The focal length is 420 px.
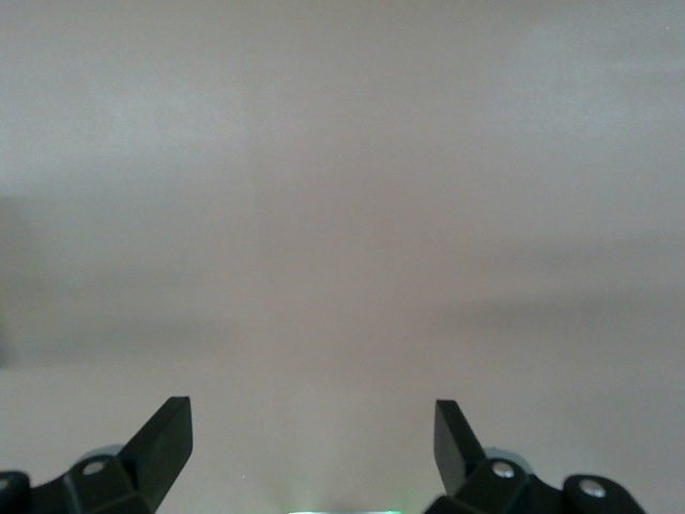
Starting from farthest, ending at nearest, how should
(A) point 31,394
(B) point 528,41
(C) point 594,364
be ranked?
(A) point 31,394 > (C) point 594,364 > (B) point 528,41

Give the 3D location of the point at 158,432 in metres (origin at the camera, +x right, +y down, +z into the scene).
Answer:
(-0.056, 0.052, 0.124)

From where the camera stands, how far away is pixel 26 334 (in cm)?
60.9

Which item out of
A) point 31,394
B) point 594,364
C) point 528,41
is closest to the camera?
point 528,41

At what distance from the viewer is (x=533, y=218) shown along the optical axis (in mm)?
544

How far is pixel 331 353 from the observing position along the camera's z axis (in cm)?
59.9

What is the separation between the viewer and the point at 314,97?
1.708ft

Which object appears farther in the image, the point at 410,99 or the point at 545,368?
the point at 545,368

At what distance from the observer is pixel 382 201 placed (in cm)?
54.7

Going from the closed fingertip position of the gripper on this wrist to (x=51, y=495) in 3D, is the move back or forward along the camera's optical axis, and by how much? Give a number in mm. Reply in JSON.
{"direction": "back", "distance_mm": 61}

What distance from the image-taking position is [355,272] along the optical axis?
1.870ft

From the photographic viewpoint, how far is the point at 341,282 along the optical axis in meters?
0.57

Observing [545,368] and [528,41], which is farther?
[545,368]

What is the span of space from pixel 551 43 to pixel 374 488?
2.213 ft

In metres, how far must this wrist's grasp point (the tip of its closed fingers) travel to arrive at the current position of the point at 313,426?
0.51

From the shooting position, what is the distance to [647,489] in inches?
24.83

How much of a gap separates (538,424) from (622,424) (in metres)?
0.12

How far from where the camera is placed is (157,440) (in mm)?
122

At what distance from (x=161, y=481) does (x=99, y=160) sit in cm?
54.1

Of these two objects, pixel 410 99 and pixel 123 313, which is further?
pixel 123 313

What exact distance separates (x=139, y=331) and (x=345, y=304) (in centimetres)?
30.4

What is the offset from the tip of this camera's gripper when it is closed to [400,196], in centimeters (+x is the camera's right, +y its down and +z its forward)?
(8.4, -14.1, 38.1)

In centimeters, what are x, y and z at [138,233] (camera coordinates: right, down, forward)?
(-28.5, -3.4, 56.9)

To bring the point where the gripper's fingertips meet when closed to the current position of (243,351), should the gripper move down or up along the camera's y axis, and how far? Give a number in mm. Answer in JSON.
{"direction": "down", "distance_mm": 76}

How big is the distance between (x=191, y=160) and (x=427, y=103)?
31.4cm

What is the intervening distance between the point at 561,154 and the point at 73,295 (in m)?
0.70

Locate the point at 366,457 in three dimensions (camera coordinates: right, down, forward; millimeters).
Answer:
(33, 307, 637)
